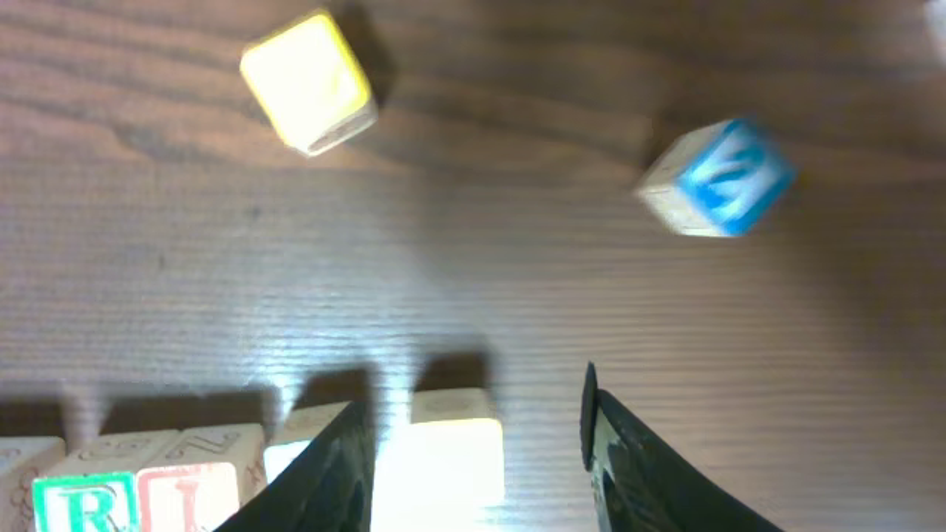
- If the pale-sided cube at column 720, row 176 were pushed directly away from the centre of the photo, which way would it move in the image, right or left?
(A) right
(B) left
- A
- Which side of the yellow-faced cube at column 300, row 68, right or left from the camera's view, can a gripper come in from sideways with no risk of bumping the pale-sided cube at column 720, row 176?
(A) right
(B) left
- B
- Which way, right or left, is the correct direction to pan the camera to centre the yellow-faced cube at column 300, row 68?
(A) right
(B) left
- B
- If a waterline drawn on the image rose steadily from its bottom edge, which of the yellow-faced cube at column 300, row 68 or the pale-sided cube at column 720, row 176 would it reach first?
(A) the yellow-faced cube
(B) the pale-sided cube
- B
